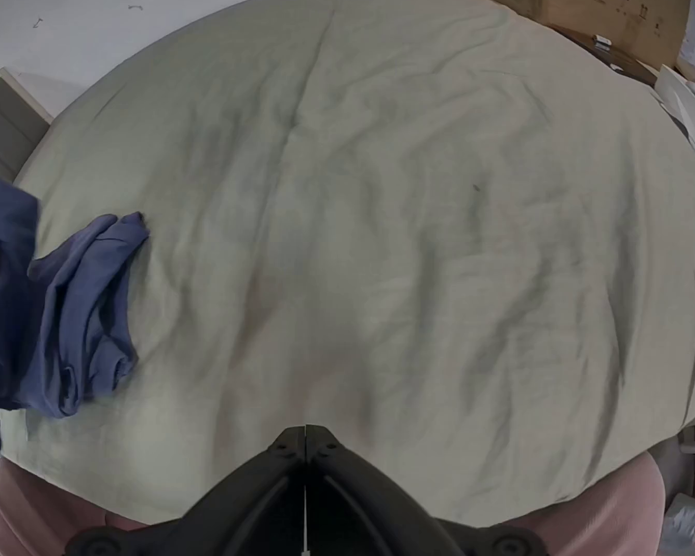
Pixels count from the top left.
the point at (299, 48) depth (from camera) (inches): 12.1
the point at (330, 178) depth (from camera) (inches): 7.6
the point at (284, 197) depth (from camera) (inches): 7.6
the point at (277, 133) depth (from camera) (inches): 8.8
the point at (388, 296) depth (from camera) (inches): 6.1
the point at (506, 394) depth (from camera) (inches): 5.0
